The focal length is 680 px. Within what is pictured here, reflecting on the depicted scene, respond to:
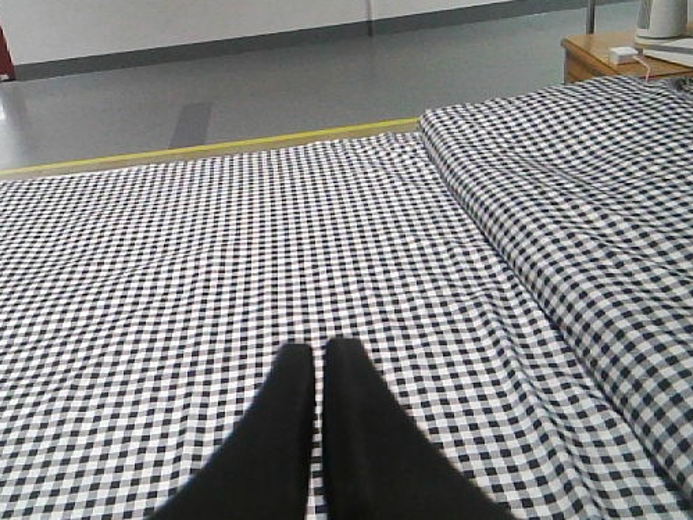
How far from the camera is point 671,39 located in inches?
73.89

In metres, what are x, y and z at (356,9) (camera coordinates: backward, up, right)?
(-4.555, 1.689, 0.066)

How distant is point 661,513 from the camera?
62.4 cm

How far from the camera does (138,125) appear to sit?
11.382ft

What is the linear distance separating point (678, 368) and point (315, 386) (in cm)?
65.3

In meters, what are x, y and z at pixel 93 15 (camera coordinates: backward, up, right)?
(-4.387, 1.600, -1.653)

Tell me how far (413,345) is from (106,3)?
425.8 cm

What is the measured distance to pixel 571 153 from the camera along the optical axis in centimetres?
116.5

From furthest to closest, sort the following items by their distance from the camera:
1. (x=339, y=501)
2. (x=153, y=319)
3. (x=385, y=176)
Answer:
(x=385, y=176) > (x=153, y=319) > (x=339, y=501)

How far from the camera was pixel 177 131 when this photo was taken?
3330 millimetres

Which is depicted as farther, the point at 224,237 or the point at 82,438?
the point at 224,237

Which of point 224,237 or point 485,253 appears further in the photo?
point 224,237

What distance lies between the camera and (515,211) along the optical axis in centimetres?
100.3

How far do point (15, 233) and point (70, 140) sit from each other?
2.338 meters

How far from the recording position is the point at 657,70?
67.12 inches

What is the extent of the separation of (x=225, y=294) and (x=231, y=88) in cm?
309.4

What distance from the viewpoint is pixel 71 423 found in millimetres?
791

